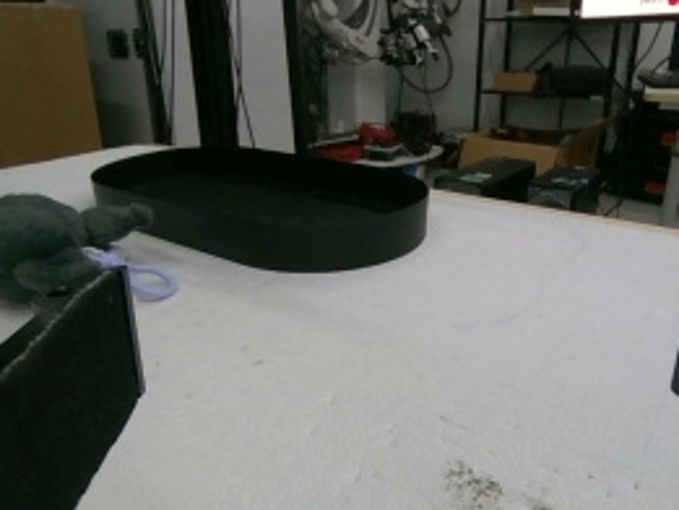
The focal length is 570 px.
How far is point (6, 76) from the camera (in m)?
1.41
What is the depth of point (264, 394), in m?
0.23
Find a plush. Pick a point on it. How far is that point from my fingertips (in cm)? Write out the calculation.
Where the fingertips would meet: pixel (389, 298), depth ≈ 11.2 cm
Plush: pixel (11, 240), depth ≈ 28.1 cm
Forward = object depth - fingertip depth = 28.1 - 11.2 = 16.9 cm
Right of the fingertips ≈ -17.5 cm
Down from the fingertips ≈ -1.9 cm
Distance = √(forward² + right² + down²) = √(16.9² + (-17.5)² + (-1.9)²) = 24.4 cm
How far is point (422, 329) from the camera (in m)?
0.27
